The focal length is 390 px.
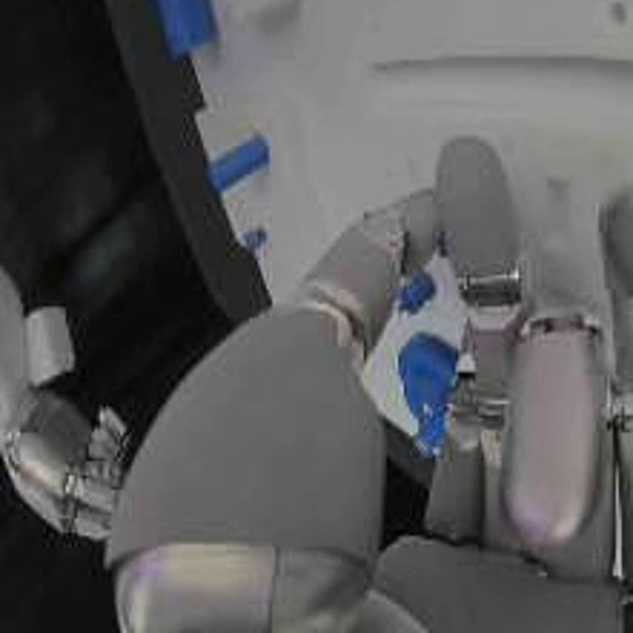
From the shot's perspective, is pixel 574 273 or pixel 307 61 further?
pixel 307 61

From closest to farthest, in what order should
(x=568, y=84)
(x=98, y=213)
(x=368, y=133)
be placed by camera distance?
(x=568, y=84)
(x=368, y=133)
(x=98, y=213)

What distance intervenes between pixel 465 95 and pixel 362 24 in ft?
0.17

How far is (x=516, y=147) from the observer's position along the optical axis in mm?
112

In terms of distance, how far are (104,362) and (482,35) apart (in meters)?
1.45

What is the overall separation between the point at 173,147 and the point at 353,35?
1.239 feet

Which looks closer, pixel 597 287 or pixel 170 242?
pixel 597 287

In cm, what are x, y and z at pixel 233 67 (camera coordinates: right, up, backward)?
(-6.1, 13.2, -24.7)

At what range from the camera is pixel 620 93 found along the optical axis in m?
0.08

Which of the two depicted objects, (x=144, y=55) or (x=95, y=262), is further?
(x=95, y=262)

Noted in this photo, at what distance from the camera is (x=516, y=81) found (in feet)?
0.34

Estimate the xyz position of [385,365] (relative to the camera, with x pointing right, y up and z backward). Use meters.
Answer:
(0.048, -0.027, -0.272)

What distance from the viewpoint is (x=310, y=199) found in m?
0.23

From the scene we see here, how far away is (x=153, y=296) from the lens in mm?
1275

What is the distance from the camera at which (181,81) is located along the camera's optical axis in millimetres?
347

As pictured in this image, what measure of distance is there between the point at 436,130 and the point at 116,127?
1029 mm

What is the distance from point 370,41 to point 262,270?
257mm

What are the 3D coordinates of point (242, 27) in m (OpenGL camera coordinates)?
(-0.051, 0.138, -0.217)

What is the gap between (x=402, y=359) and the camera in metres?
0.22

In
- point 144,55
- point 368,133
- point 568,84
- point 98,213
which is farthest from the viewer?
point 98,213

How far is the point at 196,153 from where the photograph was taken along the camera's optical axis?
0.40 metres

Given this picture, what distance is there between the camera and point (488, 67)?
0.11 metres

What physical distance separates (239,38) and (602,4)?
0.692 feet
